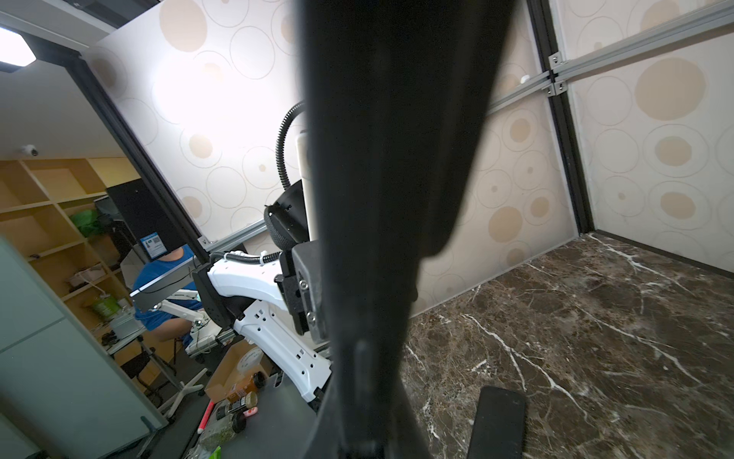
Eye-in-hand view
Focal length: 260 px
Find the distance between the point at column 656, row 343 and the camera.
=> 16.8 in
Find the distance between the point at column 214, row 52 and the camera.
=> 24.0 in
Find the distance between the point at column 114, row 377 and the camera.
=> 76.6 in
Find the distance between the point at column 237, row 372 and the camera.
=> 33.3 in
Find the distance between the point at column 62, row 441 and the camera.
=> 79.7 in
